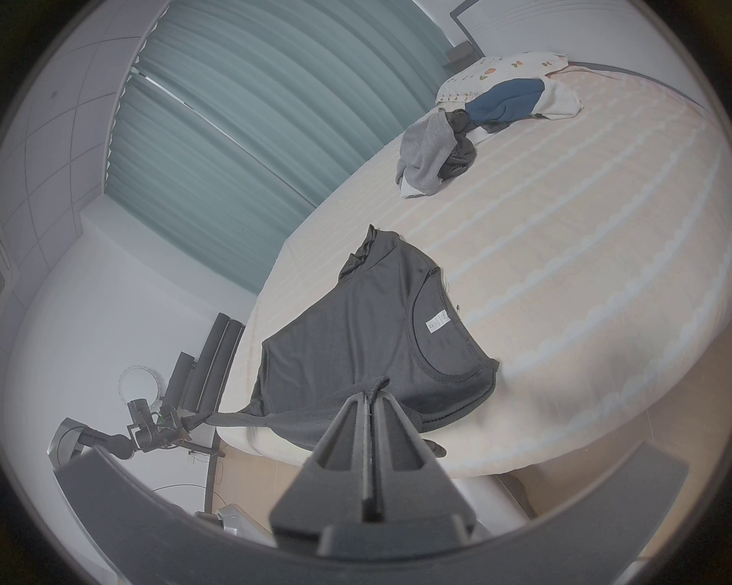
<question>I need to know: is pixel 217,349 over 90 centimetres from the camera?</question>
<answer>Yes.</answer>
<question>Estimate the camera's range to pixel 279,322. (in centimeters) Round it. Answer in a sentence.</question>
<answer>The scene depth at pixel 279,322 is 69 centimetres.</answer>
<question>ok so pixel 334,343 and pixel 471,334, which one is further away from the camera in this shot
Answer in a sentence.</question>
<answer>Comparing how far pixel 334,343 and pixel 471,334 are from the camera, the farther is pixel 334,343.</answer>
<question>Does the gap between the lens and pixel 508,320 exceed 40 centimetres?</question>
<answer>No.</answer>
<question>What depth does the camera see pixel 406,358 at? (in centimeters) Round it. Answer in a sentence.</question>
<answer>Looking through the camera, pixel 406,358 is about 25 centimetres away.</answer>
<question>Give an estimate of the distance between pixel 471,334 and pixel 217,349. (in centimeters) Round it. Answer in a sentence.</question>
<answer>The vector from pixel 471,334 to pixel 217,349 has a length of 252 centimetres.</answer>
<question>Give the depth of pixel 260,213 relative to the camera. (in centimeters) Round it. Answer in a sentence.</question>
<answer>Pixel 260,213 appears at a camera distance of 172 centimetres.</answer>
